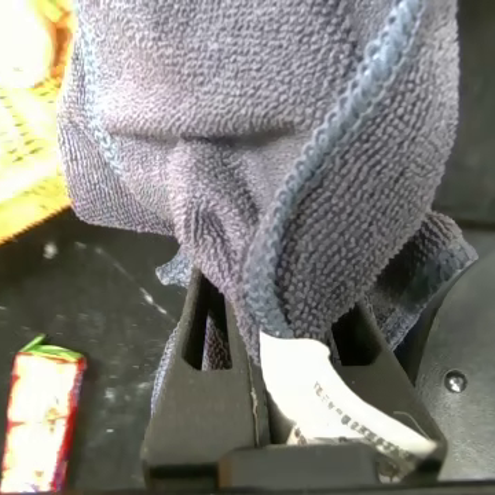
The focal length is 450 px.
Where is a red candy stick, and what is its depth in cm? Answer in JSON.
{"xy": [43, 421], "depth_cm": 21.5}
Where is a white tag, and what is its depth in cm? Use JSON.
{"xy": [334, 399], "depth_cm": 6.8}
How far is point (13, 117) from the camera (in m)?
0.225
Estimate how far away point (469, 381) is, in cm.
20.9
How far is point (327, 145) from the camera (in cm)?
6.2
